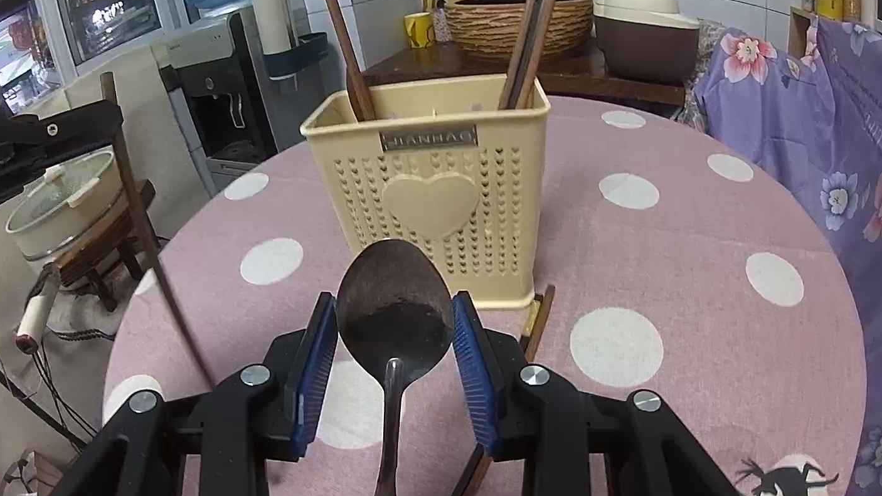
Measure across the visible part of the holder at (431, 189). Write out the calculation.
Real size ≈ 13.3 cm
Edges: (321, 176), (540, 195)
Apparent size = √((540 − 321)² + (195 − 176)²) = 220 px
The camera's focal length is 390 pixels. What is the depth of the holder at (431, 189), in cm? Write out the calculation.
Distance = focal length × real size / apparent size = 390 × 13.3 / 220 = 23.6 cm
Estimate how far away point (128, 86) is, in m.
0.868
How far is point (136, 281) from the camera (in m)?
0.564
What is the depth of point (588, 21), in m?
0.746
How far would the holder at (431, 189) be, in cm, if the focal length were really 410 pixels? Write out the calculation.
Distance = focal length × real size / apparent size = 410 × 13.3 / 220 = 24.8 cm
